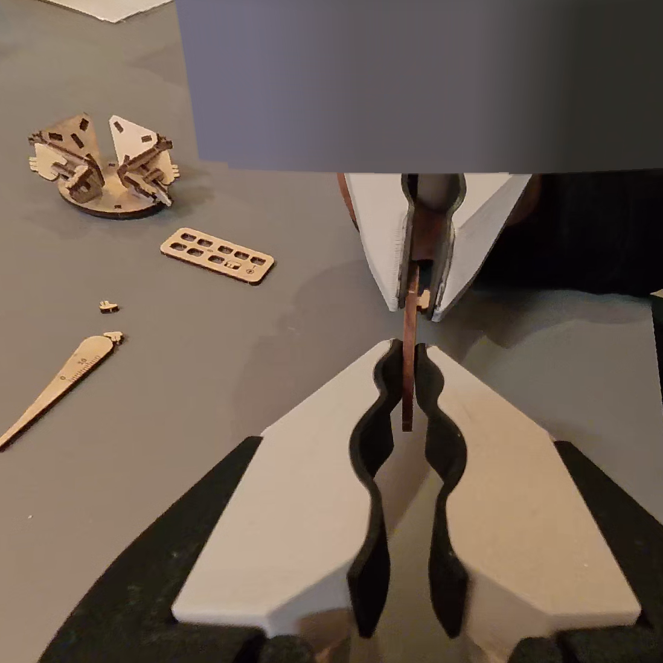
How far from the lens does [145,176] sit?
0.941 feet

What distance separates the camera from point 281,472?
0.087 m

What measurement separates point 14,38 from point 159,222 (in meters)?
0.249

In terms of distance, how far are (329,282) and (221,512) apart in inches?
8.19

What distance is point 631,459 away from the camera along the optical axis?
0.686 feet

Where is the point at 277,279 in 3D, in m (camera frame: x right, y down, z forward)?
(-0.026, -0.025, 0.276)

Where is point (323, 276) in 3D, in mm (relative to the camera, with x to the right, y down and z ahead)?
(-1, -29, 284)

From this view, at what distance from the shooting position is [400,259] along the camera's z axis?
138 millimetres

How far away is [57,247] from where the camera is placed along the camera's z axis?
274 mm

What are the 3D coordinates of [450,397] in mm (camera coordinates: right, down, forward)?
(27, 15, 103)

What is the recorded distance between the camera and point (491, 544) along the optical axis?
67 mm

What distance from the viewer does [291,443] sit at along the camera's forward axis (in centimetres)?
9.4

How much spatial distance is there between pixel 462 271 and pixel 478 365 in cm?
12.0

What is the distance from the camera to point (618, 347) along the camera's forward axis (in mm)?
268

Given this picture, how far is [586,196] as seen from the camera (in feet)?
0.862

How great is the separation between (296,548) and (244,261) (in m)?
0.222
